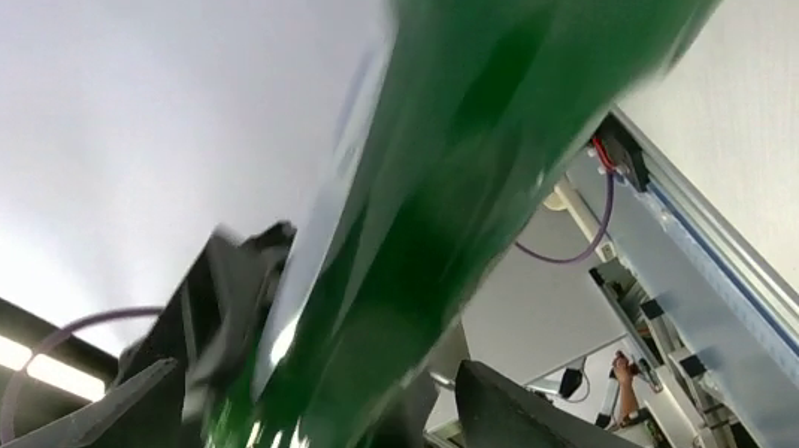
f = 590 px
Operator: Robot, how far are your fingertips from the green bottle? Reply in plain English.
Robot: Looks like 9.6 centimetres.
